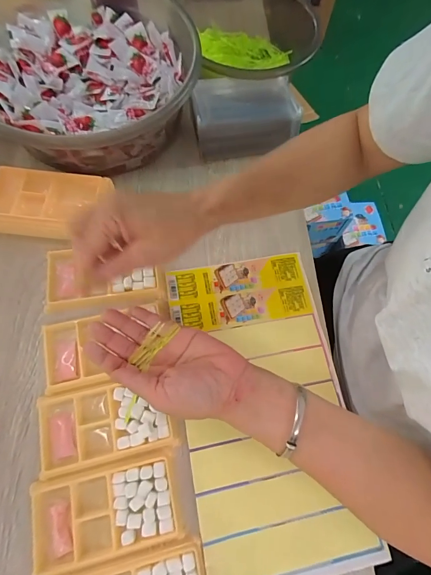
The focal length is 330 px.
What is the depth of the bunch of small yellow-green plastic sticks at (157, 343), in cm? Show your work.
Edges: (172, 321), (134, 366)
True span ≈ 5.6 cm
Span in the image = √((172 − 134)² + (366 − 321)²) = 59 px
Depth = focal length × true span / span in the image = 330 × 5.6 / 59 = 31.3 cm
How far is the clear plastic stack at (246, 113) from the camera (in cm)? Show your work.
Edges: (193, 115), (302, 115)
True span ≈ 15.1 cm
Span in the image = 302 − 193 = 109 px
Depth = focal length × true span / span in the image = 330 × 15.1 / 109 = 45.7 cm
